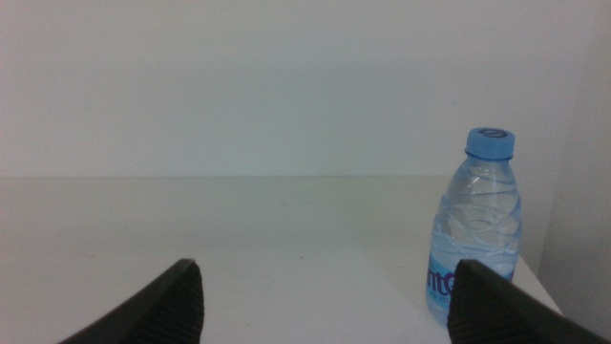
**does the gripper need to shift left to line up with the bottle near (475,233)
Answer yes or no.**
No

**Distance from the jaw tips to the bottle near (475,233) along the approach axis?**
For the fingertips to be even with the bottle near (475,233), the arm must advance 18.3 cm.

